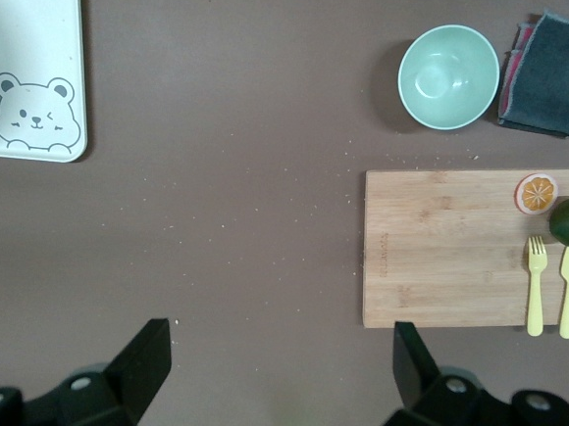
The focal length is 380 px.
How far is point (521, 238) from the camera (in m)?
0.531
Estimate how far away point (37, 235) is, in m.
0.550
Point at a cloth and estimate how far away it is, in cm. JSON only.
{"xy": [557, 59], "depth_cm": 47.6}
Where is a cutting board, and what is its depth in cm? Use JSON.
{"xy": [446, 232], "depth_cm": 52.9}
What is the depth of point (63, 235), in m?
0.550
